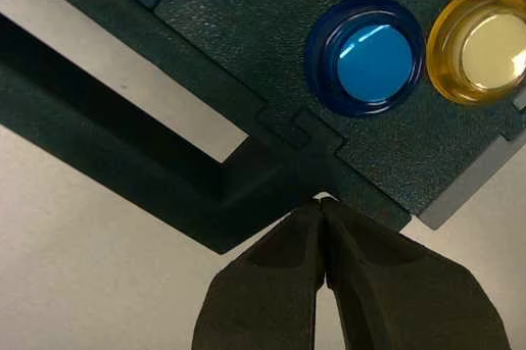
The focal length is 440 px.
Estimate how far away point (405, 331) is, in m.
0.070
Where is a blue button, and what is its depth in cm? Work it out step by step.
Pixel: (374, 59)
Opposite edges: (346, 91), (403, 35)
Size in pixels = √((403 - 346)² + (91 - 35)²) = 80 px
Actual size ≈ 2.0 cm
Depth = focal length × actual size / size in pixels = 440 × 2.0 / 80 = 11.0 cm
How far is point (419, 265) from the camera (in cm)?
8.7
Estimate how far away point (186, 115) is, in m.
0.213
